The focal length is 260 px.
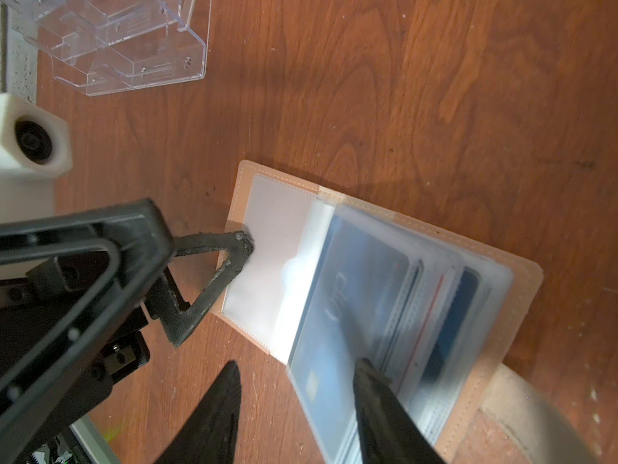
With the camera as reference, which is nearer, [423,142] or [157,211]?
[157,211]

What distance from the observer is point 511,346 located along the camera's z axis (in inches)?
4.33

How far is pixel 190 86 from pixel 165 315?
0.521 ft

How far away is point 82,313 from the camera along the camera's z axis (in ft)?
0.238

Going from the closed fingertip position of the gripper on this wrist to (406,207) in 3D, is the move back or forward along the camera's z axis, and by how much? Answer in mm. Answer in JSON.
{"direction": "forward", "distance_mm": 30}

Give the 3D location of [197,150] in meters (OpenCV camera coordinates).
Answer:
(-0.086, -0.058, 0.195)

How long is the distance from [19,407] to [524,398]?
167 millimetres

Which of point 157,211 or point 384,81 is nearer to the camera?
point 157,211

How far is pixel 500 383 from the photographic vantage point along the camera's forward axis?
11.1cm

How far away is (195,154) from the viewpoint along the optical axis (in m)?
0.197

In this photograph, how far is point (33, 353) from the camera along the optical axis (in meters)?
0.069

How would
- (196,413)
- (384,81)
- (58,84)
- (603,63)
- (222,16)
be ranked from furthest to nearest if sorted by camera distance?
1. (58,84)
2. (222,16)
3. (384,81)
4. (603,63)
5. (196,413)

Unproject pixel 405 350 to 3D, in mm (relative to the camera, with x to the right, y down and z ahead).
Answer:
(35, 40, 97)

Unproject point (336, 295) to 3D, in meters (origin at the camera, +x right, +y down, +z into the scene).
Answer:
(0.012, 0.027, 0.122)

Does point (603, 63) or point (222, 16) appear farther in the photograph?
point (222, 16)

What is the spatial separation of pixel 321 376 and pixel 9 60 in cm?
62.5

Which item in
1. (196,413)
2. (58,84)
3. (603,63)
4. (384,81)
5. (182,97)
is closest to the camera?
(196,413)

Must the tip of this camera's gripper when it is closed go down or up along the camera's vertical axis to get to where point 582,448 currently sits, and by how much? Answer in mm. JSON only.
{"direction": "down", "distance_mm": 25}

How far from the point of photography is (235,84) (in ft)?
0.571

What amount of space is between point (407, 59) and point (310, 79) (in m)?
0.052

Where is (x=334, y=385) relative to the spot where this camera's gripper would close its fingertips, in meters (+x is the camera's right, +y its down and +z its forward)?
(0.014, 0.013, 0.019)

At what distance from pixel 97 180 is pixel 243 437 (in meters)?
0.280

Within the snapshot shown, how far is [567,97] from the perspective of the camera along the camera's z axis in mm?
98

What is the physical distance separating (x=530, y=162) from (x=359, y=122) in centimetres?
7.3

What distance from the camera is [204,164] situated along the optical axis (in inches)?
7.57

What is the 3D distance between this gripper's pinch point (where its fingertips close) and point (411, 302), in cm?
4.8

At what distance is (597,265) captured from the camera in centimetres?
9.7
